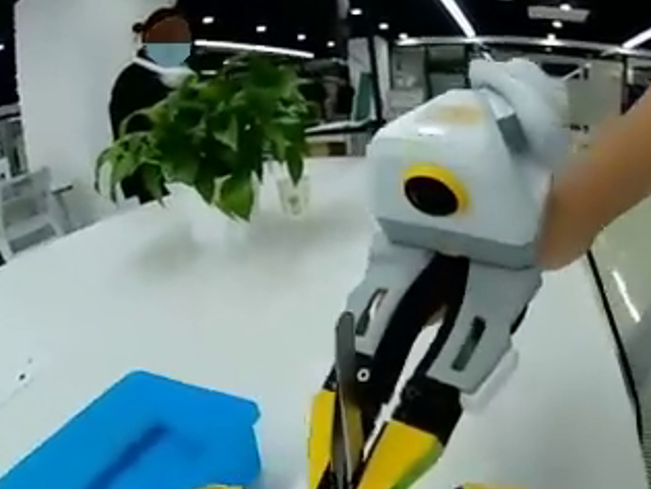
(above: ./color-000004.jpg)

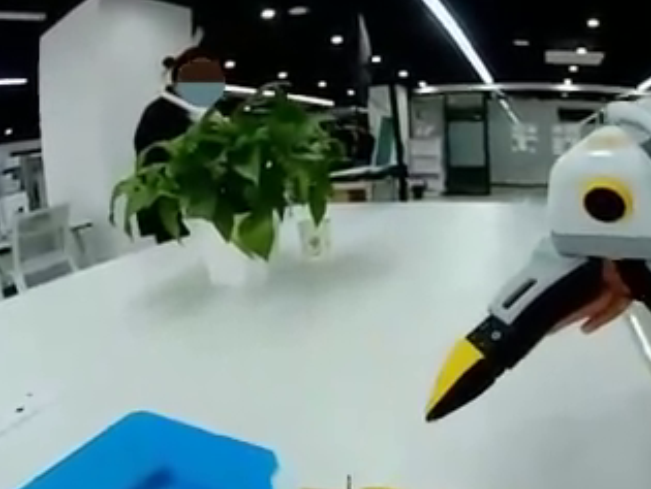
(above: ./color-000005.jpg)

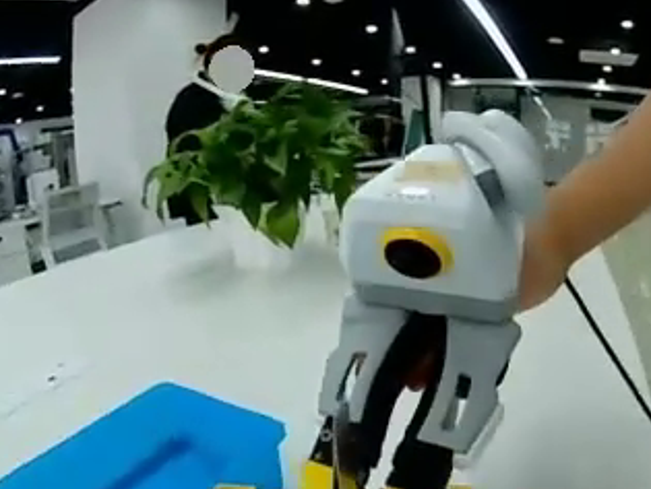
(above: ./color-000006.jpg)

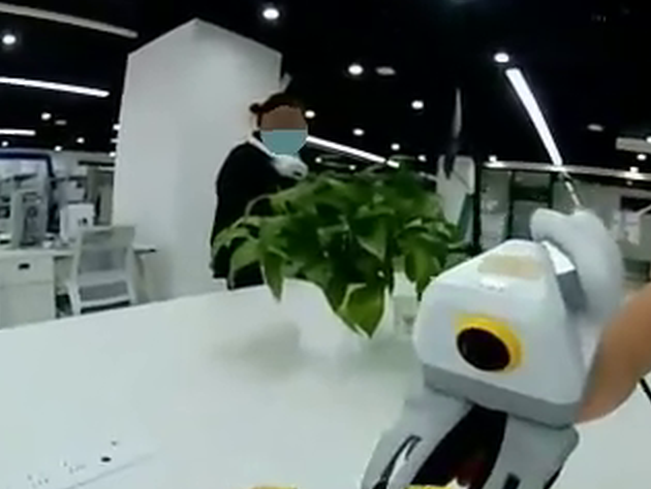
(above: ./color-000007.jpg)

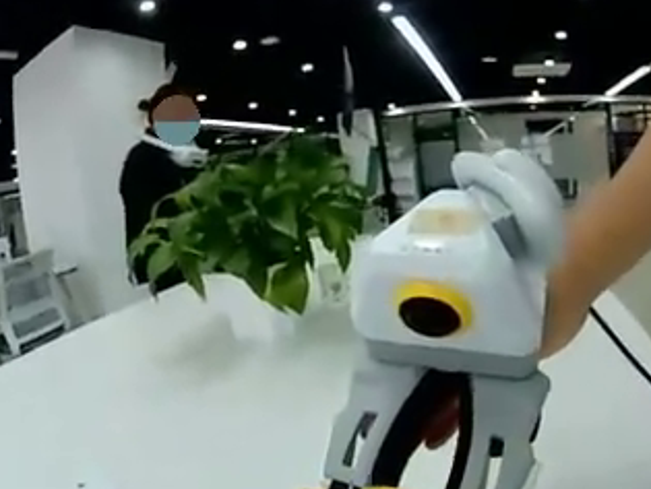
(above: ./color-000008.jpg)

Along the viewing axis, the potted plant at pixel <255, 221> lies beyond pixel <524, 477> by 49.6 cm.
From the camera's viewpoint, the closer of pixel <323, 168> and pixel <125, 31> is pixel <323, 168>.
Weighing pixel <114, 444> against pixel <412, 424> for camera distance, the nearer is pixel <412, 424>.
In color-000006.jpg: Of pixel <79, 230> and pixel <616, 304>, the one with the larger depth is pixel <79, 230>.
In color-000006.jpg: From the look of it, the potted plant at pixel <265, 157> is 65.1 cm from the camera.
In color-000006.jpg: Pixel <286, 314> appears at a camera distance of 57.3 cm.
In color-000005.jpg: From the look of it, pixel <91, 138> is 274.6 cm from the camera.
